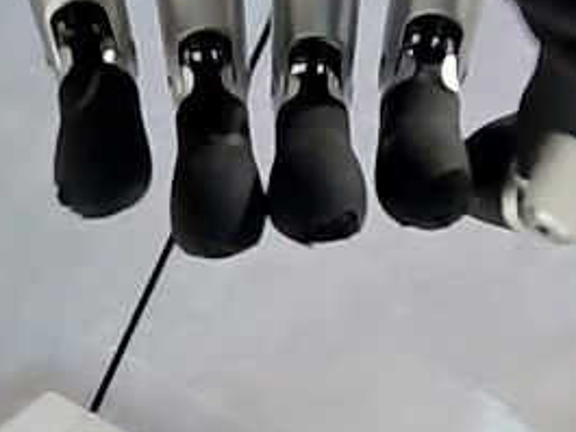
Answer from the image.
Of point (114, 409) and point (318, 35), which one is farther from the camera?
Point (114, 409).
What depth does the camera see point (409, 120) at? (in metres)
0.126m.
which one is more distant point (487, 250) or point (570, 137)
Point (487, 250).
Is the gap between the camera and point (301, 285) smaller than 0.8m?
Yep.
